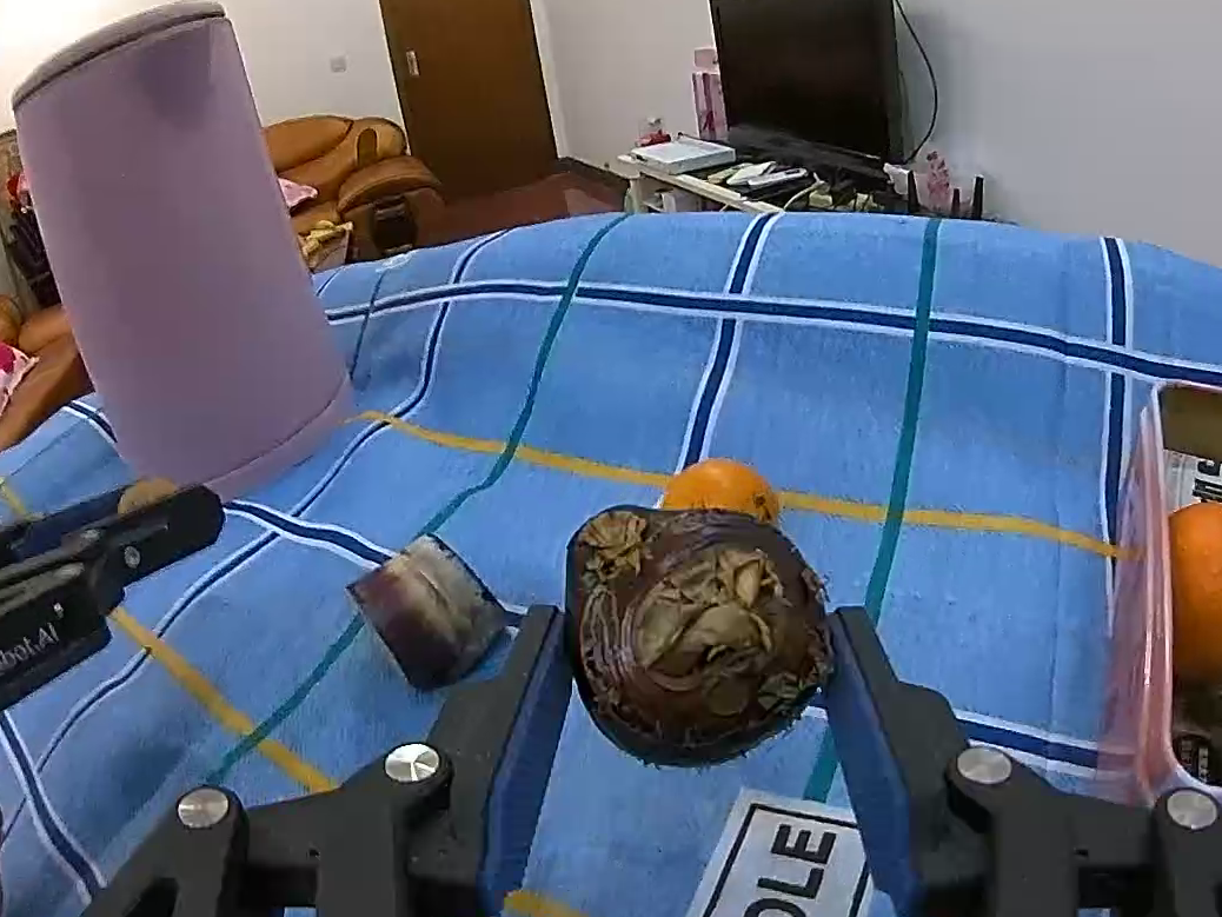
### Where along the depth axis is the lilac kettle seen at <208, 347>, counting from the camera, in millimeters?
Its depth is about 273 mm.

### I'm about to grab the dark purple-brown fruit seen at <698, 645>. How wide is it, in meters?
Looks like 0.041 m.

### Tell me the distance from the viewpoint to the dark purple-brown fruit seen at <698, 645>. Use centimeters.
It's about 10.3 cm away.

